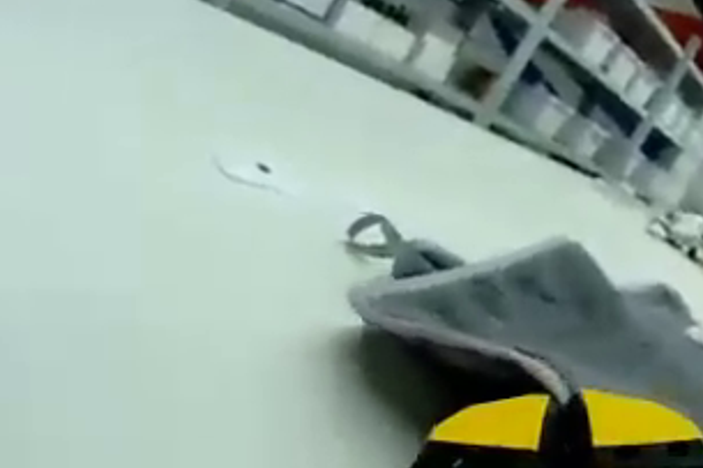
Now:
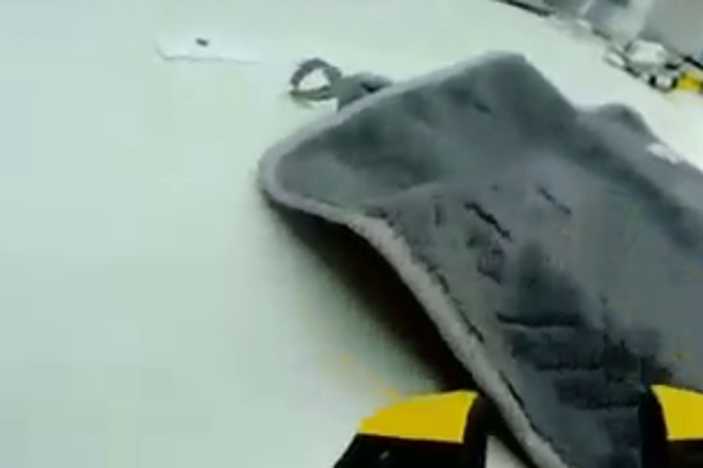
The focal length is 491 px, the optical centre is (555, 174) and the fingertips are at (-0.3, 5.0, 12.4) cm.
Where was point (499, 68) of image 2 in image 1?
[559, 256]
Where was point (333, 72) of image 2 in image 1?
[391, 231]
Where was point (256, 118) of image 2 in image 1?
[311, 266]
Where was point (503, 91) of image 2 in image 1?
[564, 281]
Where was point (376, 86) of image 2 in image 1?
[442, 261]
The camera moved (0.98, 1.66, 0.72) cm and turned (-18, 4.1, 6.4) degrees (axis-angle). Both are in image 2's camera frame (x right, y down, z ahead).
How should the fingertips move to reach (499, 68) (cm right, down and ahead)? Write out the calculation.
Match in image 1: (559, 256)
Lens distortion: too large to triangulate
Depth ≈ 27.3 cm
Right of the camera ≈ -3.2 cm
Down from the camera ≈ -6.1 cm
Offset = (right, down, depth) - fingertips = (-3.2, -6.1, 27.3) - (-0.3, 5.0, 12.4) = (-2.9, -11.1, 14.9) cm
If I closed now, would that point be between the fingertips? no
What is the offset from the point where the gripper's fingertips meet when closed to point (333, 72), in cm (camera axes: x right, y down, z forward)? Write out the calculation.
Match in image 1: (391, 231)
Lens distortion: too large to triangulate
Depth ≈ 23.9 cm
Right of the camera ≈ -11.9 cm
Down from the camera ≈ -5.5 cm
Offset = (right, down, depth) - fingertips = (-11.9, -5.5, 23.9) - (-0.3, 5.0, 12.4) = (-11.6, -10.5, 11.5) cm
If I closed now, would that point be between the fingertips? no
